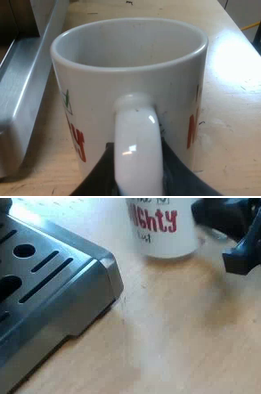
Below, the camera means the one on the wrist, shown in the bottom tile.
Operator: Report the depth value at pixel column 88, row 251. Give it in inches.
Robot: 19.6 inches
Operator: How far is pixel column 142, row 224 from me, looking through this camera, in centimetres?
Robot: 52.7 centimetres
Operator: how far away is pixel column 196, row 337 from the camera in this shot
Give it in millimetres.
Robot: 503 millimetres
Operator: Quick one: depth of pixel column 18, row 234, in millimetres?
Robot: 510 millimetres
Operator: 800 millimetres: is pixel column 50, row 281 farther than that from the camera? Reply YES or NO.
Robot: NO
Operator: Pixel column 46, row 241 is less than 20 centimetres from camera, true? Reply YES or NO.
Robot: NO
